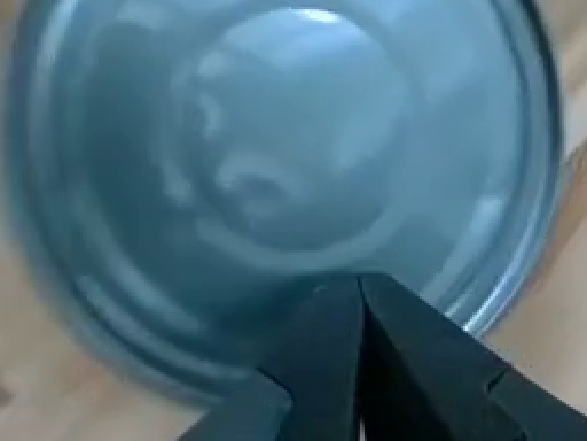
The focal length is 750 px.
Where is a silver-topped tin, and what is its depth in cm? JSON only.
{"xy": [283, 93], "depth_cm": 12.7}
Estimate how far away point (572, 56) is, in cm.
15.5
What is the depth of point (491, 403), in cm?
6.6
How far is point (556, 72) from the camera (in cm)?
13.1
